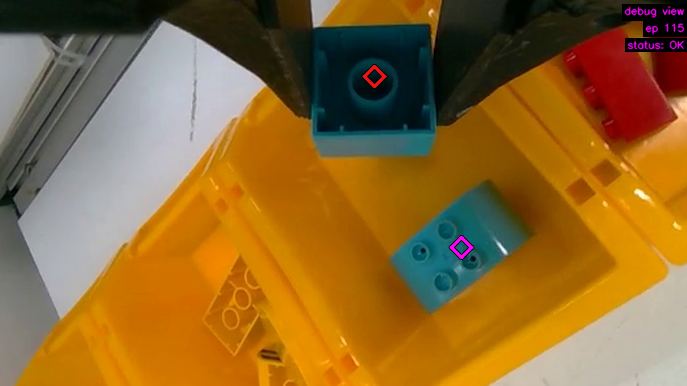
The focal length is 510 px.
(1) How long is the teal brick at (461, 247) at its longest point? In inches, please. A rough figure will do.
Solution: 2 in
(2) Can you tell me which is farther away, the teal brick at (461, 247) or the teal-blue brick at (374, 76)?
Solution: The teal brick
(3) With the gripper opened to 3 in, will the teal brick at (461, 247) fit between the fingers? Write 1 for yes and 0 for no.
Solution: 1
